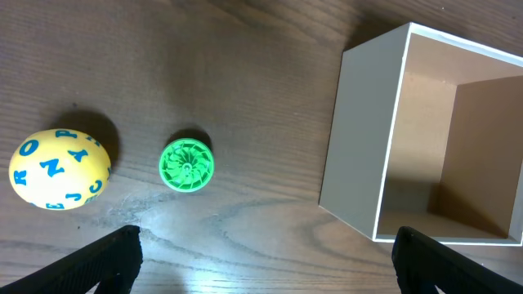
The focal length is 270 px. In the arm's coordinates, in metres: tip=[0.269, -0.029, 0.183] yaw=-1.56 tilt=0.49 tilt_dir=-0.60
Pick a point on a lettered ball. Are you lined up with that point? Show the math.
Lettered ball: pixel (60, 170)
Going straight down, the gripper lands at: (211, 171)
Gap right in the picture ≈ -0.113 m
Gap up in the picture ≈ 0.010 m
Picture right, in the arm's axes = (cos(yaw), sin(yaw)) = (cos(-1.56), sin(-1.56)) = (0.011, -1.000)
Picture up, in the arm's axes = (-sin(yaw), cos(yaw)) = (1.000, 0.011)
Move = gap right × picture right + gap up × picture up = -0.113 × (0.011, -1.000) + 0.010 × (1.000, 0.011) = (0.009, 0.113) m
Goal = tip + move = (0.269, -0.029) + (0.009, 0.113) = (0.278, 0.084) m
Length of the move = √(0.009² + 0.113²) = 0.113 m
Lined up (within 0.02 m)? 0.113 ≥ 0.02, so no
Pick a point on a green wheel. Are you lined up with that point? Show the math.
Green wheel: pixel (187, 166)
Going straight down, the gripper lands at: (211, 171)
Gap right in the picture ≈ -0.023 m
Gap up in the picture ≈ 0.006 m
Picture right, in the arm's axes = (cos(yaw), sin(yaw)) = (cos(-1.56), sin(-1.56)) = (0.011, -1.000)
Picture up, in the arm's axes = (-sin(yaw), cos(yaw)) = (1.000, 0.011)
Move = gap right × picture right + gap up × picture up = -0.023 × (0.011, -1.000) + 0.006 × (1.000, 0.011) = (0.006, 0.023) m
Goal = tip + move = (0.269, -0.029) + (0.006, 0.023) = (0.275, -0.006) m
Length of the move = √(0.006² + 0.023²) = 0.024 m
Lined up (within 0.02 m)? 0.024 ≥ 0.02, so no
